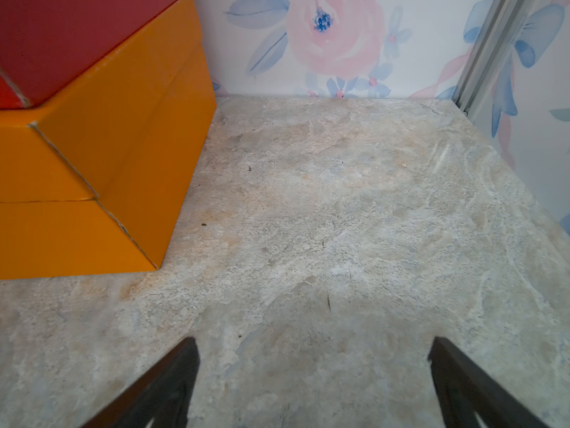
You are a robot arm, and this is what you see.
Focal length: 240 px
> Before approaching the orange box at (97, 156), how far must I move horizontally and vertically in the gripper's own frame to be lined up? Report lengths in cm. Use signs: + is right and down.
(-12.0, -5.6)
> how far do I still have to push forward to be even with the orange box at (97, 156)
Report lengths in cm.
6.4
